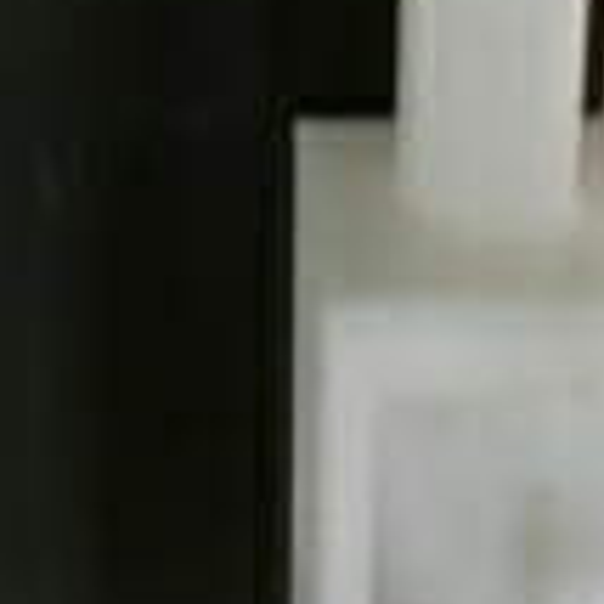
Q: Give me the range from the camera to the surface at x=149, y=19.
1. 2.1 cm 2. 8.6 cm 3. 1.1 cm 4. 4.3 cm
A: 2
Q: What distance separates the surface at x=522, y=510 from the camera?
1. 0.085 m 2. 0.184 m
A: 1
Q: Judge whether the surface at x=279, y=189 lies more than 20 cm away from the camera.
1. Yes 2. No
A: 2
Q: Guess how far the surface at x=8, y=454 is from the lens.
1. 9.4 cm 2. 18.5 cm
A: 1
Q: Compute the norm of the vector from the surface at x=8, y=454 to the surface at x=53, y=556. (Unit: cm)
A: 0.8 cm
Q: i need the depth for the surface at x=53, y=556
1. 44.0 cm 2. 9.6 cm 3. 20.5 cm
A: 2
